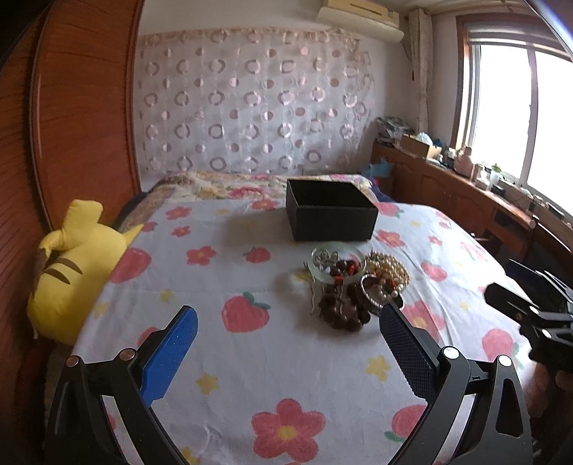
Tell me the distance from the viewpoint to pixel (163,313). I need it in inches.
8.0 in
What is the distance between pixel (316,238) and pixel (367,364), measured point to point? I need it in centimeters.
20.1 cm
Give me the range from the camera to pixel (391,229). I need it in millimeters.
392 mm
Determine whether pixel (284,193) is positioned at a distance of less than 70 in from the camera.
yep
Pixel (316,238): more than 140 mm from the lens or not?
yep
